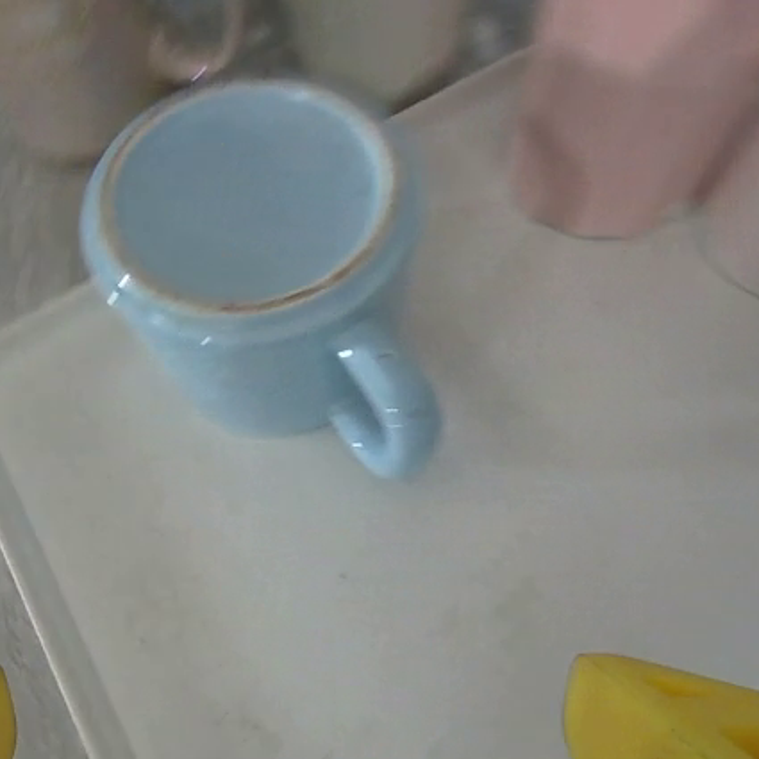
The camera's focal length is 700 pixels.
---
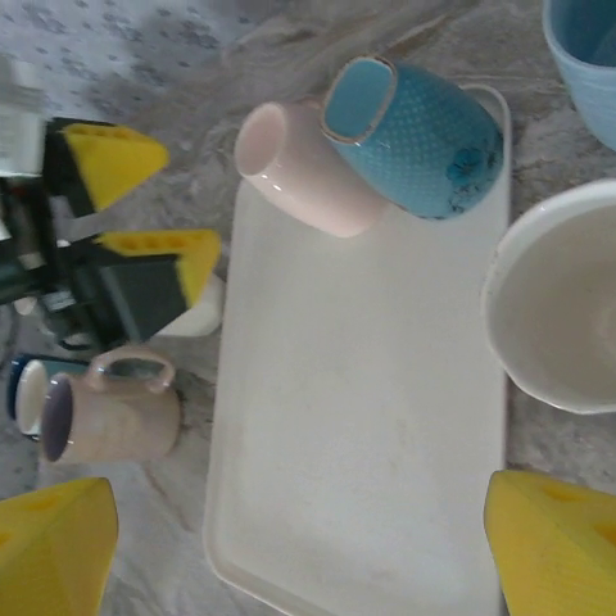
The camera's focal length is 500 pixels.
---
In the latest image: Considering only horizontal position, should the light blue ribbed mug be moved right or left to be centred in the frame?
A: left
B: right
A
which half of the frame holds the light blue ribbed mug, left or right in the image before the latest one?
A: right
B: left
B
